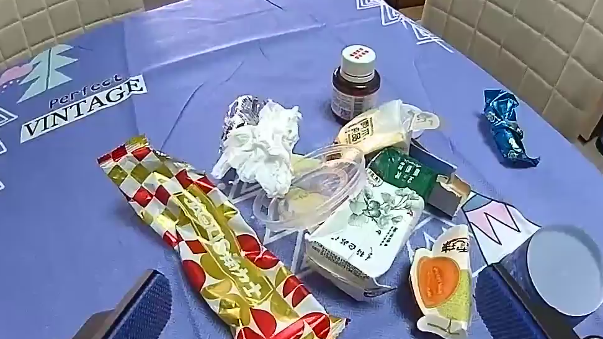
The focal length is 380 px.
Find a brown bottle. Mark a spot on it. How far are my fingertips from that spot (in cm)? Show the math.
Where the fingertips would meet: pixel (323, 260), depth ~ 13.1 cm
Brown bottle: pixel (355, 88), depth ~ 33.5 cm
Ahead = object depth - fingertip depth = 33.5 - 13.1 = 20.4 cm
Right of the fingertips ~ 2.8 cm
Down from the fingertips ~ -10.0 cm
Total distance = sqrt(ahead**2 + right**2 + down**2) = sqrt(20.4**2 + 2.8**2 + (-10.0)**2) = 22.9 cm
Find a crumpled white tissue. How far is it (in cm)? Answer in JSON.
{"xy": [262, 144], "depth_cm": 28.7}
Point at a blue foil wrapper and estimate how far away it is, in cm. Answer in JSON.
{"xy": [507, 128], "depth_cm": 32.8}
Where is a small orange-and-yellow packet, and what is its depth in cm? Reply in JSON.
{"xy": [442, 283], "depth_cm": 22.2}
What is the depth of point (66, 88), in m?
0.41
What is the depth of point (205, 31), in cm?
49.3
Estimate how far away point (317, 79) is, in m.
0.42
